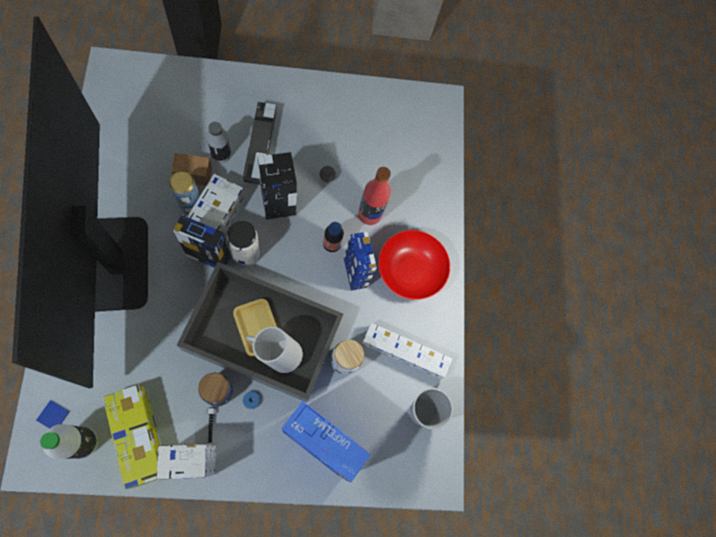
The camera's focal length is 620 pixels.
Quick one: depth of the box at (278, 185) in feet? Answer in JSON. Answer: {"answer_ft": 4.3}
What's the camera's distance to the tile at (52, 415) in feet? Answer in JSON. Answer: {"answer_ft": 4.3}
Which of the surface at (609, 363) or the surface at (312, 303) is the shorter distance from the camera? Answer in JSON. Answer: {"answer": "surface at (312, 303)"}
Assess if the cup at (431, 409) is at a larger distance from the camera than the surface at (294, 519). Answer in JSON. Answer: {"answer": false}
distance camera the gear at (253, 403)
In feet, please. Answer in JSON. Answer: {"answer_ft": 4.4}
Depth reading at the surface at (345, 303) in feet? Answer in JSON. Answer: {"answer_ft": 4.8}
At what distance from the camera does the surface at (423, 287) appear in feet? Answer in JSON. Answer: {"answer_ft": 4.8}
From the cup at (431, 409), how far is the gear at (253, 403) in feet? Answer in JSON. Answer: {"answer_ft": 1.3}
